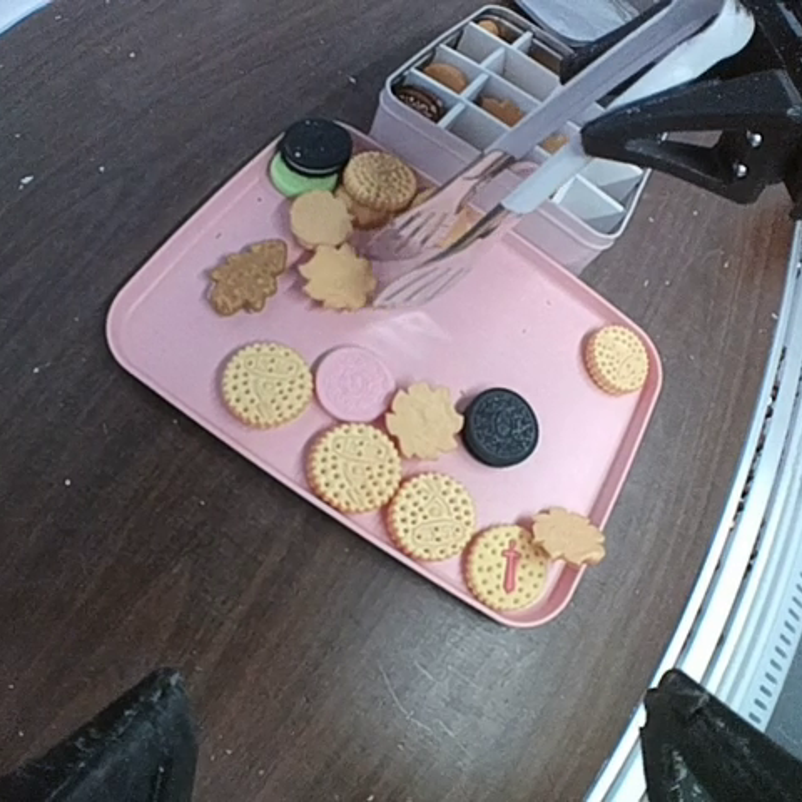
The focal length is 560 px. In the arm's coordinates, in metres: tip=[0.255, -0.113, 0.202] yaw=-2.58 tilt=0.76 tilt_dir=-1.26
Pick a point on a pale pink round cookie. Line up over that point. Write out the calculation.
Pale pink round cookie: pixel (353, 380)
Going straight down, the gripper lands at: (329, 631)
Error right in the image ≈ 0.008 m
Error up in the image ≈ 0.136 m
Image right, in the arm's axes = (cos(yaw), sin(yaw)) = (cos(-2.58), sin(-2.58)) = (-0.846, -0.533)
Image up, in the arm's axes = (-sin(yaw), cos(yaw)) = (0.533, -0.846)
Move = error right * image right + error up * image up = 0.008 * (-0.846, -0.533) + 0.136 * (0.533, -0.846) = (0.066, -0.119) m
New position = tip + move = (0.255, -0.113) + (0.066, -0.119) = (0.321, -0.232) m
Length of the move = sqrt(0.066^2 + (-0.119)^2) = 0.136 m
Lined up before moving (within 0.02 m)? 0.136 >= 0.02, so no
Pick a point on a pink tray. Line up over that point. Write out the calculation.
Pink tray: pixel (512, 326)
Going straight down, the gripper lands at: (329, 631)
Error right in the image ≈ 0.107 m
Error up in the image ≈ 0.185 m
Image right, in the arm's axes = (cos(yaw), sin(yaw)) = (cos(-2.58), sin(-2.58)) = (-0.846, -0.533)
Image up, in the arm's axes = (-sin(yaw), cos(yaw)) = (0.533, -0.846)
Move = error right * image right + error up * image up = 0.107 * (-0.846, -0.533) + 0.185 * (0.533, -0.846) = (0.008, -0.214) m
New position = tip + move = (0.255, -0.113) + (0.008, -0.214) = (0.263, -0.327) m
Length of the move = sqrt(0.008^2 + (-0.214)^2) = 0.214 m
Lined up before moving (within 0.02 m)? 0.214 >= 0.02, so no
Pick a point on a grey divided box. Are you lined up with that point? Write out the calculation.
Grey divided box: pixel (512, 67)
Going straight down, the gripper lands at: (329, 631)
Error right in the image ≈ 0.111 m
Error up in the image ≈ 0.403 m
Image right, in the arm's axes = (cos(yaw), sin(yaw)) = (cos(-2.58), sin(-2.58)) = (-0.846, -0.533)
Image up, in the arm's axes = (-sin(yaw), cos(yaw)) = (0.533, -0.846)
Move = error right * image right + error up * image up = 0.111 * (-0.846, -0.533) + 0.403 * (0.533, -0.846) = (0.121, -0.400) m
New position = tip + move = (0.255, -0.113) + (0.121, -0.400) = (0.376, -0.513) m
Length of the move = sqrt(0.121^2 + (-0.400)^2) = 0.418 m
Lined up (within 0.02 m)? 0.418 >= 0.02, so no
